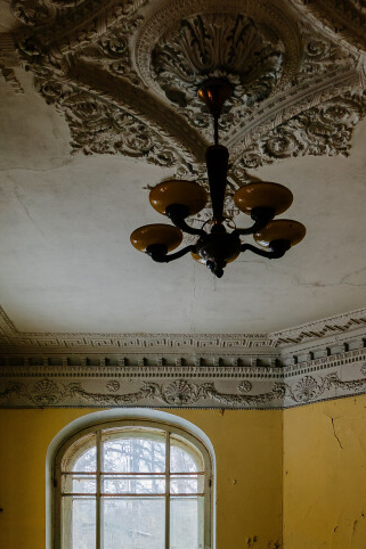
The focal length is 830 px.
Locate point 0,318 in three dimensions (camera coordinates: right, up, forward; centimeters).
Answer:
(-154, -38, 700)

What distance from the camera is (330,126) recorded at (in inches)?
157

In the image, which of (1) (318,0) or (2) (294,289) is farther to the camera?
(2) (294,289)

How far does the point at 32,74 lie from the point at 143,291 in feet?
9.94

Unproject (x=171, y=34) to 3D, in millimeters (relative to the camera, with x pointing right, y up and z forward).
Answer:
(-45, 894, 3285)

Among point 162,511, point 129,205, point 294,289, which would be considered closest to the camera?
point 129,205

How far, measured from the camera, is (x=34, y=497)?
7.63 metres

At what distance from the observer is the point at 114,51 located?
3416 mm

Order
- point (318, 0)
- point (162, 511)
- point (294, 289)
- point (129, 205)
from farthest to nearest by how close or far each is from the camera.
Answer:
1. point (162, 511)
2. point (294, 289)
3. point (129, 205)
4. point (318, 0)

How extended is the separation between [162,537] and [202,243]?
5.03m

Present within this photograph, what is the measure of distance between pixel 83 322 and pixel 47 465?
153 centimetres

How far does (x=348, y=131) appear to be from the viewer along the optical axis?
4.03 m

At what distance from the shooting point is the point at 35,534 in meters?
7.54

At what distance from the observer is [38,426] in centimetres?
782

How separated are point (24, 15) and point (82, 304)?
3.74 metres

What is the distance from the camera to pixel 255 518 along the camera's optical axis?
7.66 metres

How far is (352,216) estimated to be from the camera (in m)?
5.02

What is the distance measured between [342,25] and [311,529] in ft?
17.3

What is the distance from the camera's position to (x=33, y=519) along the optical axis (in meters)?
7.57

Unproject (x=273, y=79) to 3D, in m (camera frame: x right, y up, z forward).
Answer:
(0.37, 0.80, 3.59)

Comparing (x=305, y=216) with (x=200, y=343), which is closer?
(x=305, y=216)

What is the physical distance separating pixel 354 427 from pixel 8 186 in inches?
160

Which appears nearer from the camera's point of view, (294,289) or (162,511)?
(294,289)
